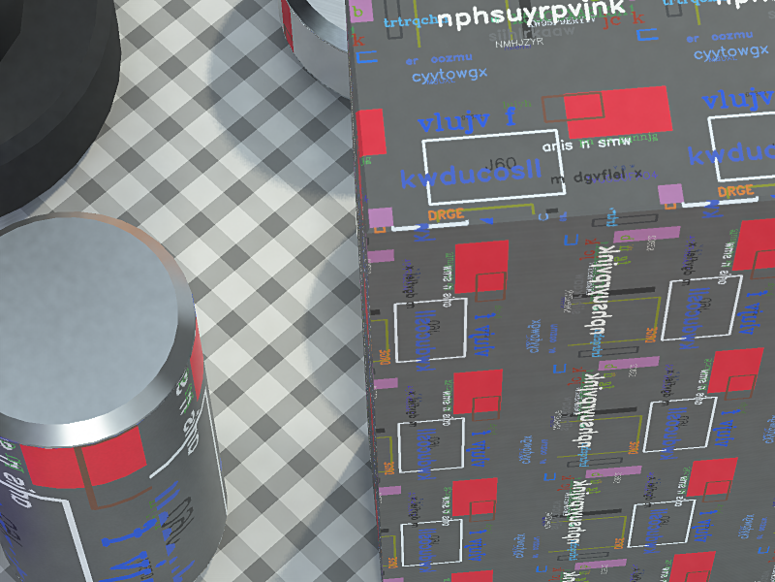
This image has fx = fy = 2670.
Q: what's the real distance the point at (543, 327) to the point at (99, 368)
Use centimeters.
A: approximately 12.1 cm
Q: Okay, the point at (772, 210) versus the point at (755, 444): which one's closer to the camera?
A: the point at (772, 210)
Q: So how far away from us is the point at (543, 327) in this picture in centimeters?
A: approximately 59.7 cm
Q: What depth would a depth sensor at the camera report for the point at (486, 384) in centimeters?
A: approximately 62.0 cm
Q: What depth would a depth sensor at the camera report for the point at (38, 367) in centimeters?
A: approximately 65.5 cm
